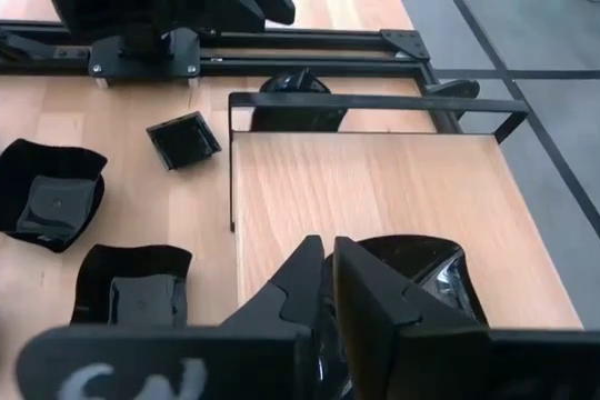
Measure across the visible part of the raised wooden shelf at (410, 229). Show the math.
Actual size ≈ 19.8 cm
Edges: (236, 227), (538, 231)
Size in the image = √((538 - 236)² + (231 - 227)²) = 302 px
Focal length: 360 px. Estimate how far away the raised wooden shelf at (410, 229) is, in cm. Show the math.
Distance = focal length × actual size / size in the image = 360 × 19.8 / 302 = 23.6 cm
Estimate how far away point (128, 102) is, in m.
0.429
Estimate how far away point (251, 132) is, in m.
0.244
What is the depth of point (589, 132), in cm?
171.8
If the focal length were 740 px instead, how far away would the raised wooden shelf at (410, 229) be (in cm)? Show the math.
Distance = focal length × actual size / size in the image = 740 × 19.8 / 302 = 48.5 cm
